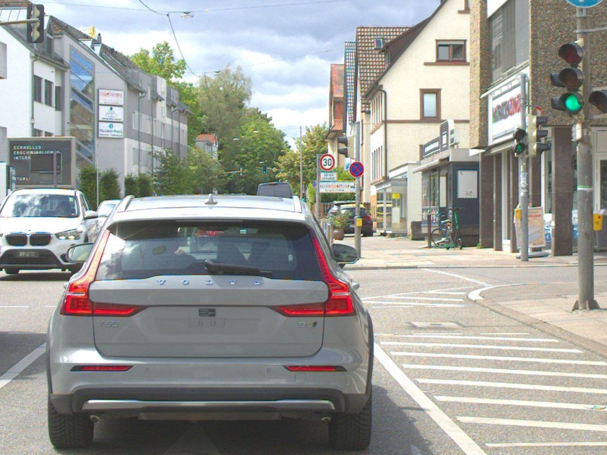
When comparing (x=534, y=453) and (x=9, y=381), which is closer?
(x=534, y=453)

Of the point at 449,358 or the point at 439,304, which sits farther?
the point at 439,304

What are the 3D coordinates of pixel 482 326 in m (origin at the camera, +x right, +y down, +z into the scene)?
(2.01, 1.11, 18.93)

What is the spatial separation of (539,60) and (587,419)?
97.7ft

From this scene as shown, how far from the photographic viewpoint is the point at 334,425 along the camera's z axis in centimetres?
877

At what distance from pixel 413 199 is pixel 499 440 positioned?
216 ft

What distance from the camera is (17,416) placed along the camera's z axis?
11215 mm

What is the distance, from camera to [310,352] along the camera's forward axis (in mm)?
8682

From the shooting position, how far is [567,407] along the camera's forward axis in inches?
473

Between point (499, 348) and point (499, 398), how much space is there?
146 inches

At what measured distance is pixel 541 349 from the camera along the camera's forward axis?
1618 centimetres

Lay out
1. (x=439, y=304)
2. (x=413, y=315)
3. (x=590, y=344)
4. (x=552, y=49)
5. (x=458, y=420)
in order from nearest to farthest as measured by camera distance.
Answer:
1. (x=458, y=420)
2. (x=590, y=344)
3. (x=413, y=315)
4. (x=439, y=304)
5. (x=552, y=49)

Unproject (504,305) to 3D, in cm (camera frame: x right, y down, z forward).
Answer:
(261, 101, 2182)

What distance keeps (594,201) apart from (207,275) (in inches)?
1228

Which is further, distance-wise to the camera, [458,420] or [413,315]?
[413,315]

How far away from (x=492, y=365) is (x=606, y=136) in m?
25.8

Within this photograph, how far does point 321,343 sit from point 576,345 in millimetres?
8383

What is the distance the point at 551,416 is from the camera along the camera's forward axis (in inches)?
454

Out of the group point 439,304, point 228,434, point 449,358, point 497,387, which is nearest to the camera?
point 228,434

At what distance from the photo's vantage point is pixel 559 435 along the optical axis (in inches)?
419

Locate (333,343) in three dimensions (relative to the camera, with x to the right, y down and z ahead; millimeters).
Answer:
(154, 596, 8723)

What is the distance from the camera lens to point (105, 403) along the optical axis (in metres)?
8.58

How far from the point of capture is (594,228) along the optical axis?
3900 cm
